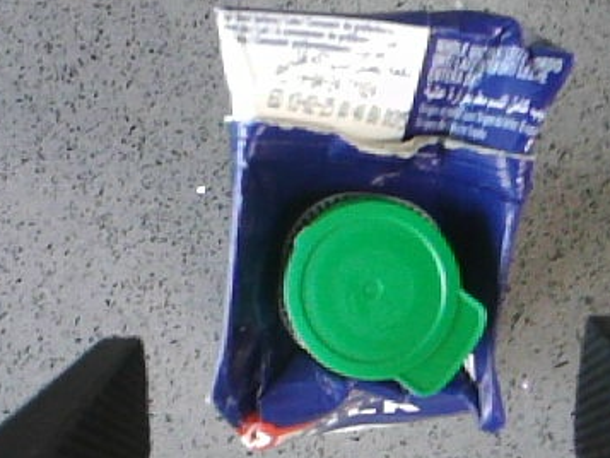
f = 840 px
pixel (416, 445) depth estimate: 33.6 centimeters
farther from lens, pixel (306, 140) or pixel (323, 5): Pixel (323, 5)
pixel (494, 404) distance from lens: 15.5 centimeters
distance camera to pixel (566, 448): 33.4 centimeters
